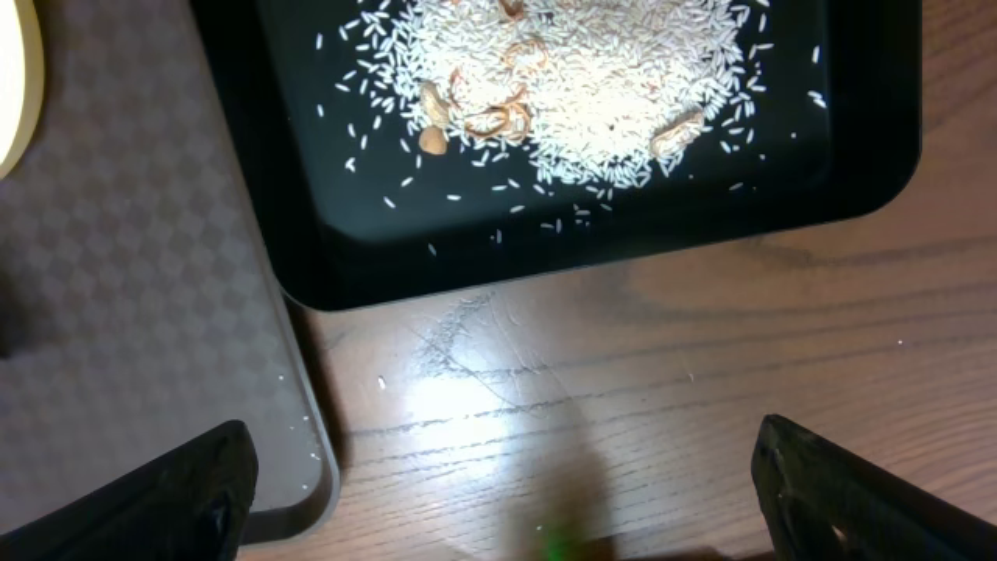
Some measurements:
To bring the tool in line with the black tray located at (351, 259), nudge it left.
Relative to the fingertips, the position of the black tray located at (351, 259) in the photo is higher.
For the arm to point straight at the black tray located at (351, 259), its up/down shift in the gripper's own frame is 3 centimeters down.
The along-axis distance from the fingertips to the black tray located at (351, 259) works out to 17 centimeters.
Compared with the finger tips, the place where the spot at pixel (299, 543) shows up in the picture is lower.
